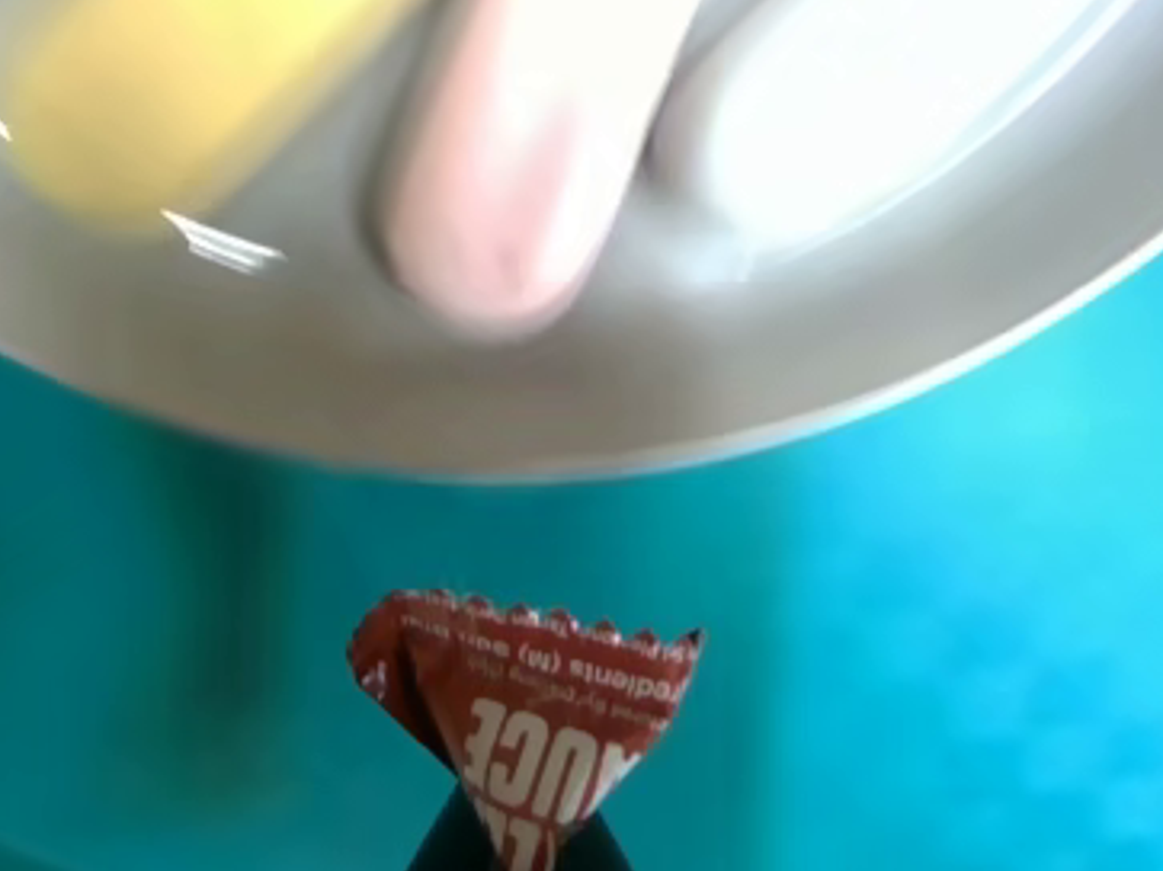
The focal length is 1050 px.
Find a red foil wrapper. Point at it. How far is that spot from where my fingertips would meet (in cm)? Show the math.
Where the fingertips would meet: at (510, 819), depth ≈ 9.5 cm
Red foil wrapper: at (536, 699), depth ≈ 8.0 cm
Forward = object depth - fingertip depth = 8.0 - 9.5 = -1.5 cm
Right of the fingertips ≈ 0.2 cm
Down from the fingertips ≈ -1.5 cm
Straight-line distance = √(forward² + right² + down²) = √((-1.5)² + 0.2² + (-1.5)²) = 2.1 cm
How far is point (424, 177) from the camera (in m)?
0.11
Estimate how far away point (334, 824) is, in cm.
15.7
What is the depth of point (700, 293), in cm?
11.8
